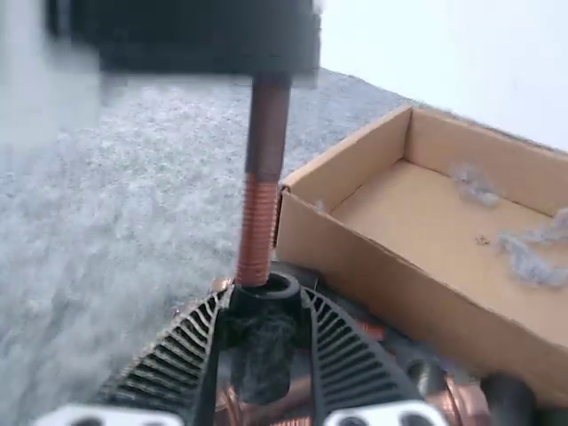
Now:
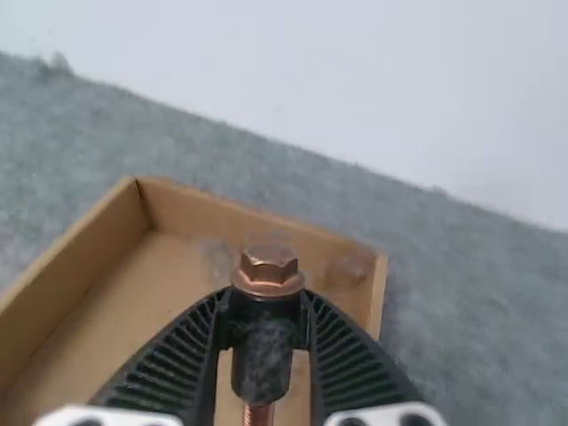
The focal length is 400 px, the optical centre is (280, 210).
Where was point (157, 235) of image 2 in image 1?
[409, 164]
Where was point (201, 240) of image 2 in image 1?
[446, 178]
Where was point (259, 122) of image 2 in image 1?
[491, 113]
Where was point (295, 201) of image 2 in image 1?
hidden
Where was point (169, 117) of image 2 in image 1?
[401, 101]
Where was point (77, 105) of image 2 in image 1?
[325, 82]
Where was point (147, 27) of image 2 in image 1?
[407, 20]
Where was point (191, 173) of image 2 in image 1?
hidden
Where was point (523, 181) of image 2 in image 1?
out of view
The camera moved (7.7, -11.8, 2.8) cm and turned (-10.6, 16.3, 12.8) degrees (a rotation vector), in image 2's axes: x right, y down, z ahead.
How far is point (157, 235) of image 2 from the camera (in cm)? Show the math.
Match in image 1: (409, 164)
Lens distortion: small
Without the rotation = (409, 164) rotated by (10.6, -16.3, -12.8) degrees = (273, 75)
Parallax in y = 75 − 235 = -160 px
Pixels from centre = 75 − 210 = -135 px
Depth = (focal length × move down − pixels from centre × move ahead) ÷ parallax = (400 × (-11.8) − (-135) × 2.8) ÷ (-160) = (-4720 − (-378)) ÷ (-160) = -4342 ÷ (-160) = 27.1 cm
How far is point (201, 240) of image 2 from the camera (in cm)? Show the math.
Match in image 1: (446, 178)
Lens distortion: small
Without the rotation = (446, 178) rotated by (10.6, -16.3, -12.8) degrees = (309, 84)
Parallax in y = 84 − 240 = -156 px
Pixels from centre = 84 − 210 = -126 px
Depth = (focal length × move down − pixels from centre × move ahead) ÷ parallax = (400 × (-11.8) − (-126) × 2.8) ÷ (-156) = (-4720 − (-352.8)) ÷ (-156) = -4367.2 ÷ (-156) = 28.0 cm
